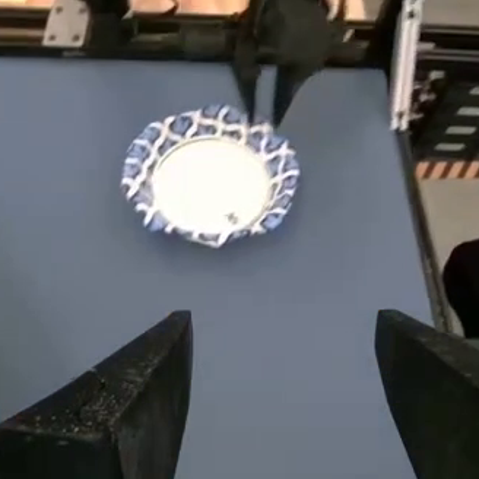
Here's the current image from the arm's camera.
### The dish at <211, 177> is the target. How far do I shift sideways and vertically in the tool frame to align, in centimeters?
Left 4.7 cm, down 5.2 cm.

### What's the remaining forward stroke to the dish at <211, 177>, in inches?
Approximately 17.2 in.

